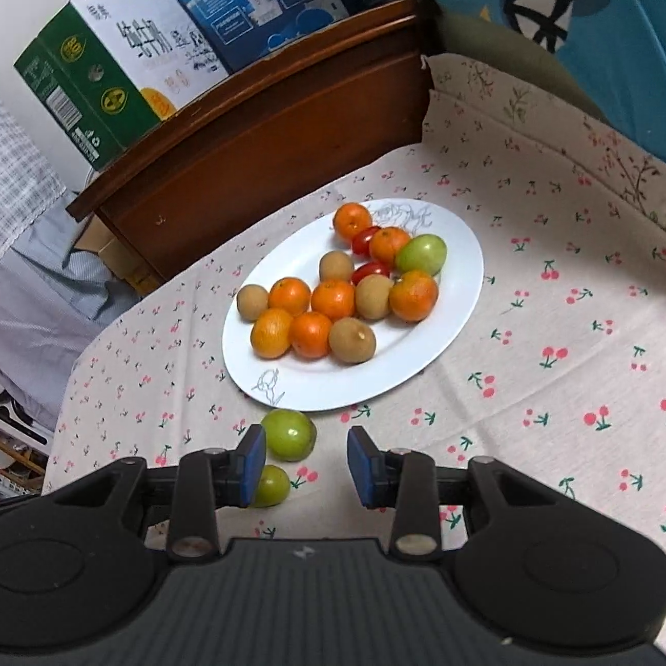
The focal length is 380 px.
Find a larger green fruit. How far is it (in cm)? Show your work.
Position in the image: (289, 431)
Opposite edges: (288, 410), (288, 461)
Size in pixels = 461 − 410 = 51 px
Actual size ≈ 2.9 cm
Distance from the camera = focal length × actual size ÷ size in pixels = 380 × 2.9 ÷ 51 = 21.6 cm
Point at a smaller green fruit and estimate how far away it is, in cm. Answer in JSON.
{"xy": [272, 491], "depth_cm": 19.4}
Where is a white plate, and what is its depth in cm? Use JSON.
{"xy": [292, 382], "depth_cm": 24.1}
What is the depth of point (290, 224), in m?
0.396
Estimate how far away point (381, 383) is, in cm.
20.8
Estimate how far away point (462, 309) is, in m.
0.207
